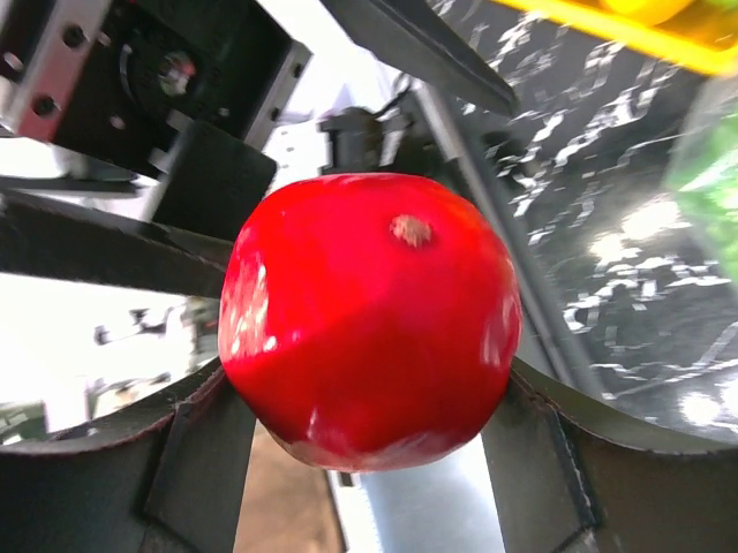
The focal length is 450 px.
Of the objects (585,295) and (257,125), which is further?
(585,295)

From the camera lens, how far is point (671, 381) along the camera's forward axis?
34.5cm

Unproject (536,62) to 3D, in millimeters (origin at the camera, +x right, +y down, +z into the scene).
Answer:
(156, -209, 428)

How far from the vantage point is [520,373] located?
0.103m

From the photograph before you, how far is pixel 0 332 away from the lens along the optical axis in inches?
91.41

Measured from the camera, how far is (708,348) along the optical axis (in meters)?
0.323

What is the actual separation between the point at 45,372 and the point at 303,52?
2.805m

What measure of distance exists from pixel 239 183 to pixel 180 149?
0.029 m

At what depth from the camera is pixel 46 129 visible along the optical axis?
12.3cm

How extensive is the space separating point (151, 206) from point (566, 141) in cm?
37.0

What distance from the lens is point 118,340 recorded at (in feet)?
8.518

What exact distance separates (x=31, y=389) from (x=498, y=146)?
271.0 cm

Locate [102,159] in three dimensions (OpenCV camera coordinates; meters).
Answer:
(-0.090, -0.040, 0.148)

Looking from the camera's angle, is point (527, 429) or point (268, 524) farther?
point (268, 524)

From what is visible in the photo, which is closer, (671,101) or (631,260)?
(671,101)

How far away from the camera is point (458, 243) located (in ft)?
0.305

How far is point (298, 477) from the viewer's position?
1067 millimetres

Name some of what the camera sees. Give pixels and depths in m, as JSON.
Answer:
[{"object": "red fruit", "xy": [369, 317], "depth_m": 0.084}]
